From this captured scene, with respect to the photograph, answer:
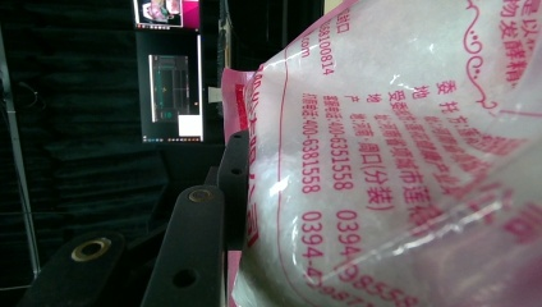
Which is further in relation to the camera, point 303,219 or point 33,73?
point 33,73

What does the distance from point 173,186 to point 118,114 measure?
2.935 feet

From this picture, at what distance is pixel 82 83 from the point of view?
2.486m

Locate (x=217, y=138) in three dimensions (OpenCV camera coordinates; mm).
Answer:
(-415, -117, 2171)

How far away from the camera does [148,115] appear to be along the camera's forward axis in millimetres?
2088

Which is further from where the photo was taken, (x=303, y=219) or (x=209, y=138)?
(x=209, y=138)

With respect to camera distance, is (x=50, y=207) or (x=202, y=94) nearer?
(x=202, y=94)

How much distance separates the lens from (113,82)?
98.69 inches

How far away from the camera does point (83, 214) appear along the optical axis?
2.695 metres

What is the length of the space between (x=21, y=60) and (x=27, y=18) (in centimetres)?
36.1

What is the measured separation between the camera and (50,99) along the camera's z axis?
248.9 centimetres

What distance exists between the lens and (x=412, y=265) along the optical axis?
6.7 cm

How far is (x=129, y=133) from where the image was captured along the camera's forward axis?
2600mm

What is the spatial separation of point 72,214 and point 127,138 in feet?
3.091

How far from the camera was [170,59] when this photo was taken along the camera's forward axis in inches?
79.71

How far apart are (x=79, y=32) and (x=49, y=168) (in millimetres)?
1284

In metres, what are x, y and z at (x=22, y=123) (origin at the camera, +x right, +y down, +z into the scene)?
(-2.268, -0.277, 2.510)
